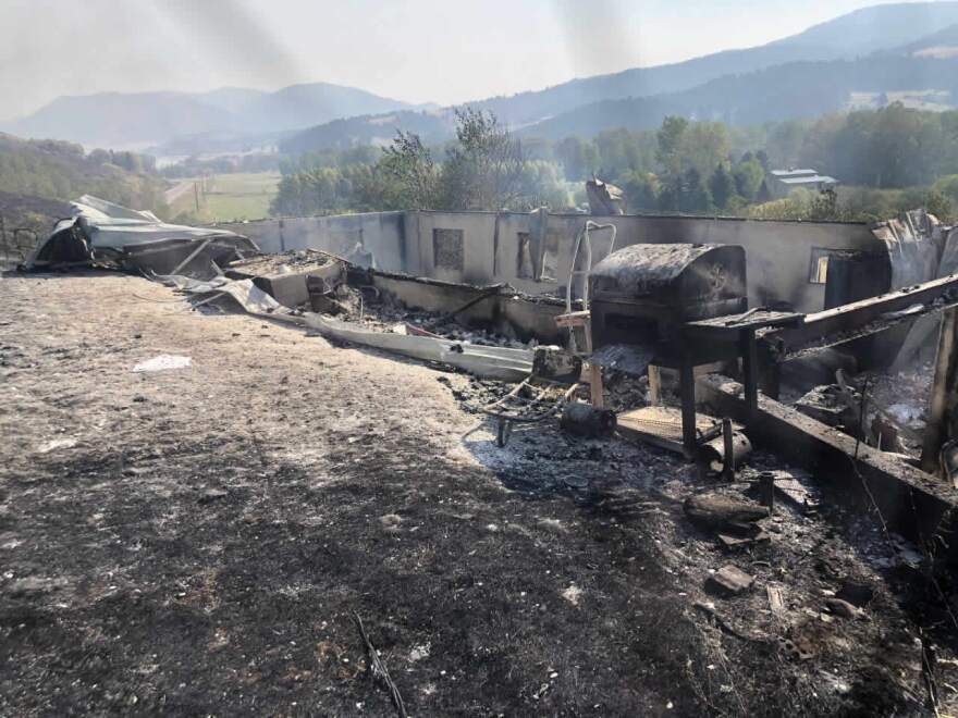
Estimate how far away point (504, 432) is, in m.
5.121
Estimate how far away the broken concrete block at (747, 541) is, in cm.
364.8
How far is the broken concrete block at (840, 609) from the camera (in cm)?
310.0
